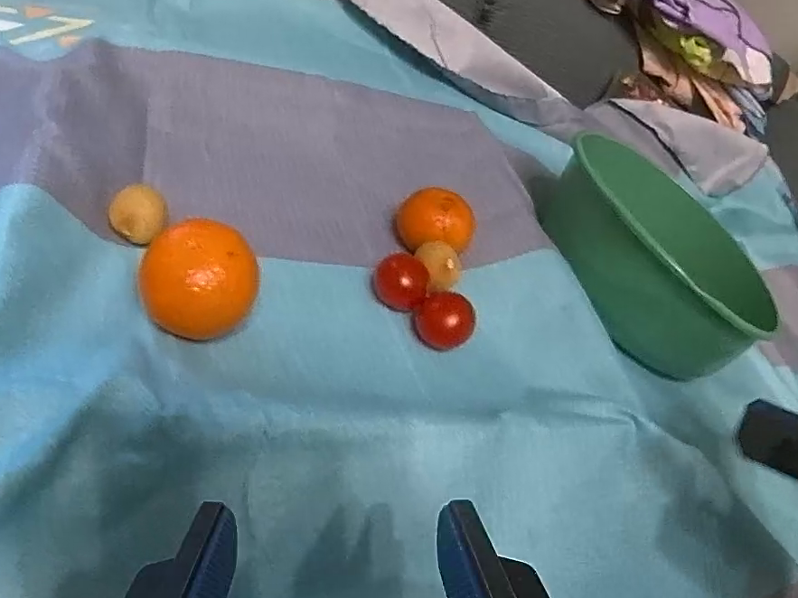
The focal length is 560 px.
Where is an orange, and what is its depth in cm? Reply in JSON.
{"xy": [200, 267], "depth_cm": 18.7}
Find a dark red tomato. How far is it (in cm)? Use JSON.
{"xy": [445, 316], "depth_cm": 24.9}
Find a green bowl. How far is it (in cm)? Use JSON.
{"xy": [676, 292], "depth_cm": 27.4}
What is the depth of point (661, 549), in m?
0.213
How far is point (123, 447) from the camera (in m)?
0.143
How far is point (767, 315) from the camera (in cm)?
32.9
